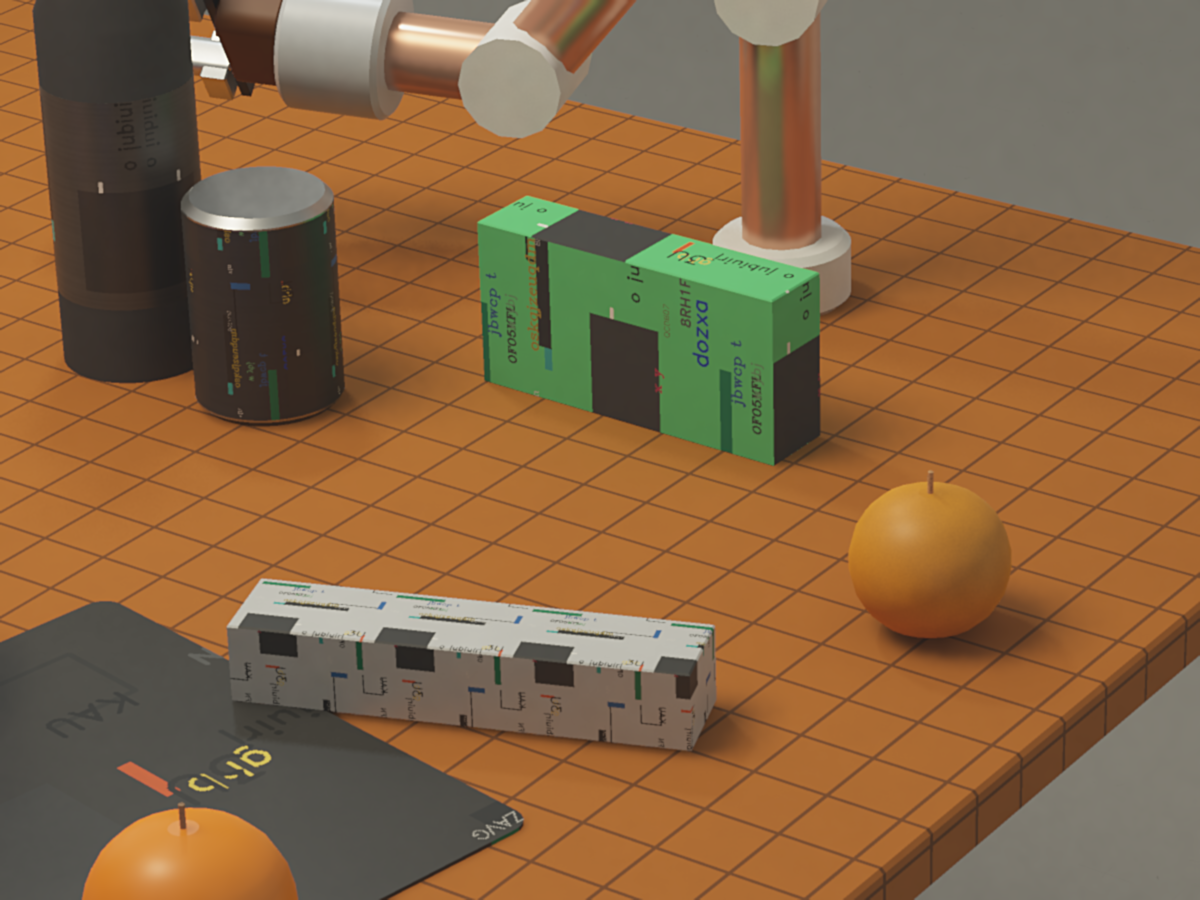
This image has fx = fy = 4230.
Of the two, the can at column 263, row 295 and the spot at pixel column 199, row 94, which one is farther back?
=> The spot at pixel column 199, row 94
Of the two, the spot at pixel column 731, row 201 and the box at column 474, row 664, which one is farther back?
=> The spot at pixel column 731, row 201
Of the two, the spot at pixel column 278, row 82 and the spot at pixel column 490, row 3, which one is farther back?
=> The spot at pixel column 490, row 3
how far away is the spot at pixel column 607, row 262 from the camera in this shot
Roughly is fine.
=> Approximately 203cm
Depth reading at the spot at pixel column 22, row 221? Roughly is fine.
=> Approximately 231cm
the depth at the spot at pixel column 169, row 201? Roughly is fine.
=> Approximately 208cm
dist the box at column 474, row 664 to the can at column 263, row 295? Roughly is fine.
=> Approximately 32cm
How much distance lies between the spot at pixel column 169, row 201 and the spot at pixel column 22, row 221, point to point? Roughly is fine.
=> Approximately 25cm
